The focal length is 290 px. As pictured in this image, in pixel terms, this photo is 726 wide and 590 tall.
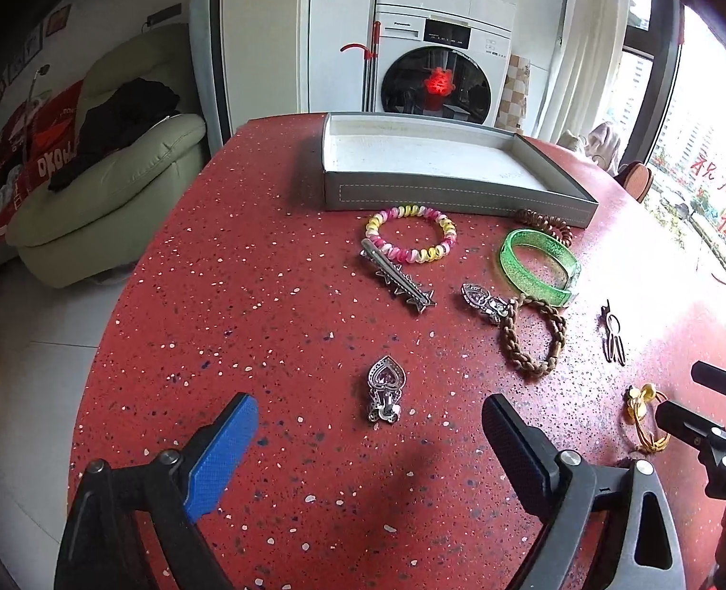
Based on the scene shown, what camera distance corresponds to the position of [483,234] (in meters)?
0.230

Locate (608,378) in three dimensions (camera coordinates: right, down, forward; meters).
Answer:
(0.168, 0.054, 0.142)

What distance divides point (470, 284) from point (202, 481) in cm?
17.5

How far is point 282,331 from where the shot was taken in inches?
6.35

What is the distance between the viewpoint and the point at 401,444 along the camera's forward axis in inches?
4.79

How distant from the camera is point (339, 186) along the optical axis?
22.0cm

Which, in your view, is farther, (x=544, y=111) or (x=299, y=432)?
(x=544, y=111)

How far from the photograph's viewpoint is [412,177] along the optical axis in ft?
0.715

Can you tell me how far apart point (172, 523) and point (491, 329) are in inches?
6.97

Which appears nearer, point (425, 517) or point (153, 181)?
point (425, 517)

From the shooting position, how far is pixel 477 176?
298mm

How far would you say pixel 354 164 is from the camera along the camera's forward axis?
29.9 cm

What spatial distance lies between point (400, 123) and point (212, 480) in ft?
1.428

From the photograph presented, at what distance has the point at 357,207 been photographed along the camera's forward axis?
0.238 m

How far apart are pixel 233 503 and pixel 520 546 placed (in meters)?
0.135

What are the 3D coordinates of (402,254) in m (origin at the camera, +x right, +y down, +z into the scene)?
(0.026, -0.027, 0.196)

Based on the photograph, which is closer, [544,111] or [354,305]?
[354,305]

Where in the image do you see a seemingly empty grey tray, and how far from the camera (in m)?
[456,197], 0.234 m
